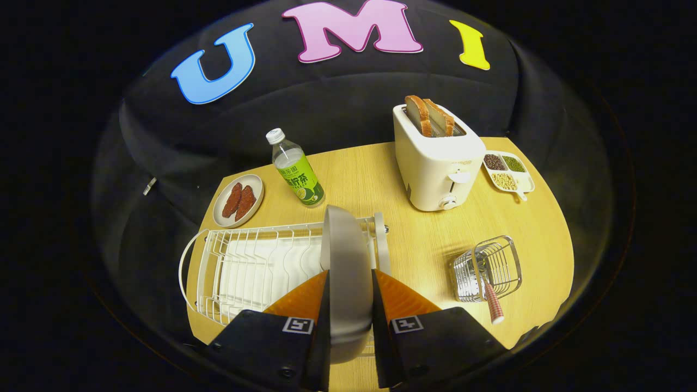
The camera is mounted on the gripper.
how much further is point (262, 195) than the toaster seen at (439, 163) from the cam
About 0.209 meters.
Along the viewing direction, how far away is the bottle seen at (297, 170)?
About 0.294 meters.
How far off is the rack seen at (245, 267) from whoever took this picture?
About 0.313 meters.
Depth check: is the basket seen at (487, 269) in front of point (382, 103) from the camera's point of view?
Yes.
